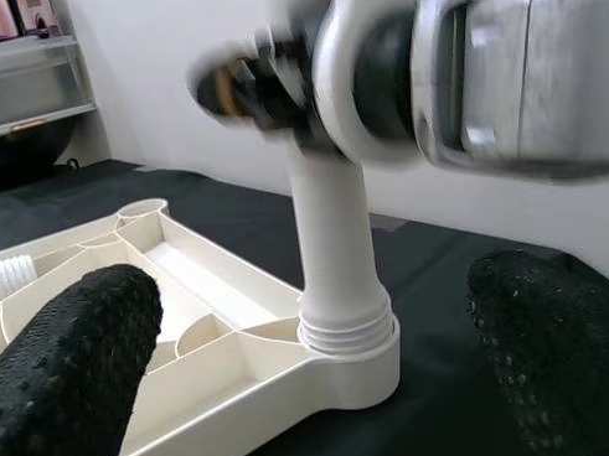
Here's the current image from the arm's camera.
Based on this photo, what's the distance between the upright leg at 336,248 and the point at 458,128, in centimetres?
12.9 cm
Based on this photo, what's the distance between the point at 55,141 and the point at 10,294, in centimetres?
59.3 cm
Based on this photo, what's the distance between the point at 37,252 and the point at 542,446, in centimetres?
46.1 cm
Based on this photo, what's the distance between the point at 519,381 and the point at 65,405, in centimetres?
6.7 cm
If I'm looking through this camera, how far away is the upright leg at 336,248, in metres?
0.263 m
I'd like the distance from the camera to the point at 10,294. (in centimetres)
37.1 cm
